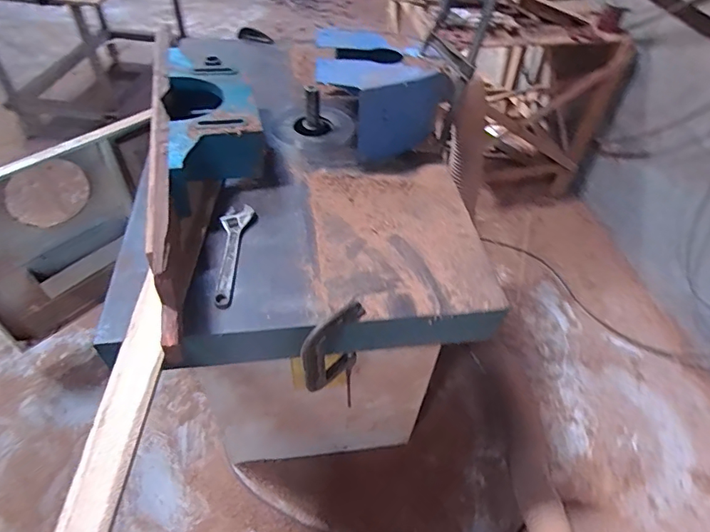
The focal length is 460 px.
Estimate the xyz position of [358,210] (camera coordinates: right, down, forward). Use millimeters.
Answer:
(7, -114, 921)

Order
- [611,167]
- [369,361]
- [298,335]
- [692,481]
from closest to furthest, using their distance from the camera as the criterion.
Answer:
[298,335] < [369,361] < [692,481] < [611,167]

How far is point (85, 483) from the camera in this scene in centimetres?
56.1

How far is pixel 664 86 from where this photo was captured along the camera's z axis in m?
1.629

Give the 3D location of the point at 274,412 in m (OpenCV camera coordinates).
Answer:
(-0.197, 0.358, 1.140)

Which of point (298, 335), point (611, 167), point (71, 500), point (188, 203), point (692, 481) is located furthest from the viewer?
point (611, 167)

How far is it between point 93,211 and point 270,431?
2.677 feet

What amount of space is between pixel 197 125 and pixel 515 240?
4.987 feet

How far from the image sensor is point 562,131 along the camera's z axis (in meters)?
2.110

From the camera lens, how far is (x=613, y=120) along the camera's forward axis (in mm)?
1893

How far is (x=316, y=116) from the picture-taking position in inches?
43.40

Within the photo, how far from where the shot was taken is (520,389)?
149.2 cm

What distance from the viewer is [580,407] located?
1500 millimetres

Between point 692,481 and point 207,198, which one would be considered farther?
point 692,481

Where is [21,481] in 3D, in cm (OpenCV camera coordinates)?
(-88.7, 57.2, 126.2)

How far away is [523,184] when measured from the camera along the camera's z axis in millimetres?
2220

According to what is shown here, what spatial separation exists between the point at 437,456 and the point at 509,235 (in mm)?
1033

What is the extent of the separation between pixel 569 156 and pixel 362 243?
1.678 metres

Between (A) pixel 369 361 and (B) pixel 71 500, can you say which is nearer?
(B) pixel 71 500

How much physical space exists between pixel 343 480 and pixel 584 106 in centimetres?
179.8

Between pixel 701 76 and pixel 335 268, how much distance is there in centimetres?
149.0

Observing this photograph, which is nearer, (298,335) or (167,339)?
(167,339)

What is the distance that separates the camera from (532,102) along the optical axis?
2428 millimetres
